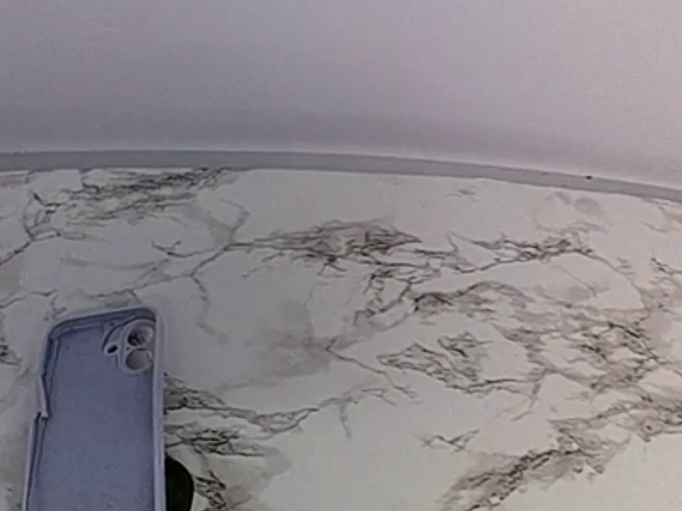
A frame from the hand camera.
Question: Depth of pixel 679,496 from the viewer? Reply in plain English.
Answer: 30.8 centimeters from the camera.

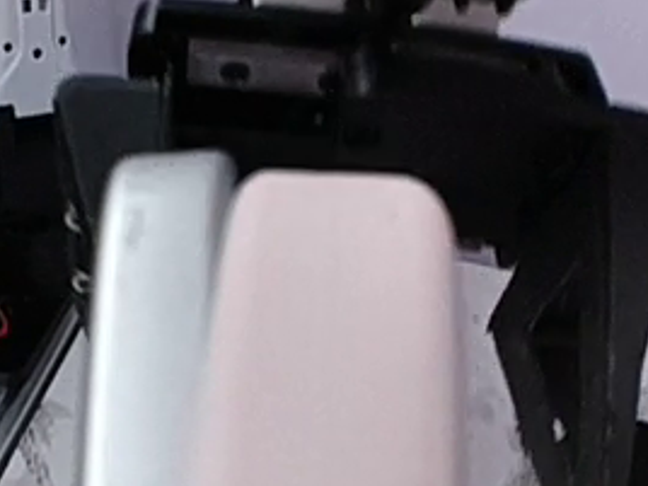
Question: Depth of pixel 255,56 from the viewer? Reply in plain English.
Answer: 16.5 centimeters from the camera.

